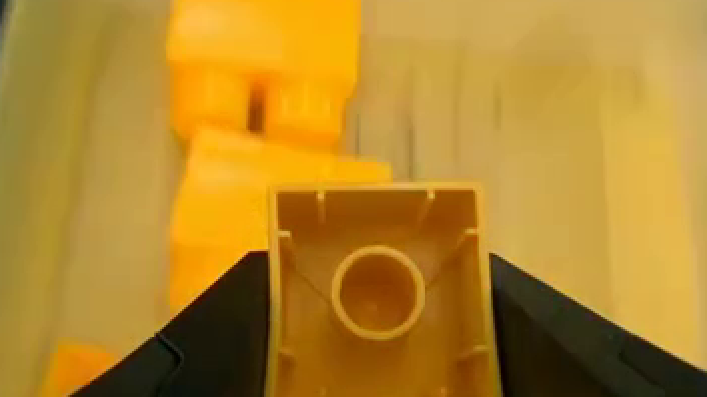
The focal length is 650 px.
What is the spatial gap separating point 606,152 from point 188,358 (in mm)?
228

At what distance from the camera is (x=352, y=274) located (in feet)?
0.32

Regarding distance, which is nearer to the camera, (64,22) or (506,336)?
(506,336)

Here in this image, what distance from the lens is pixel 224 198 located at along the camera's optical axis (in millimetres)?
189

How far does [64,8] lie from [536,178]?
0.584 feet

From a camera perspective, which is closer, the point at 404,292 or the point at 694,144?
the point at 404,292

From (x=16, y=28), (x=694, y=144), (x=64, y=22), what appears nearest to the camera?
(x=16, y=28)

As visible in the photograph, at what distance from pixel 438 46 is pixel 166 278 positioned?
0.14 metres

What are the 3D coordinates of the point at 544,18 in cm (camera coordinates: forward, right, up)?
(27.1, 7.9, 7.5)

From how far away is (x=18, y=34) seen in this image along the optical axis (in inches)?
6.37

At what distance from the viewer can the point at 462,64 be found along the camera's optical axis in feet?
0.84

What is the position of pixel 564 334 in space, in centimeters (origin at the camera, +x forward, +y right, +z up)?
(7.8, 2.5, -1.6)

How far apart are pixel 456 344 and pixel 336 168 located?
0.11 metres

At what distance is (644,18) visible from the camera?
25.8 centimetres

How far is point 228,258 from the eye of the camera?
18.6 centimetres

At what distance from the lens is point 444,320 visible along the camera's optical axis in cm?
9.9

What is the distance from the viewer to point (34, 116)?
0.19 metres
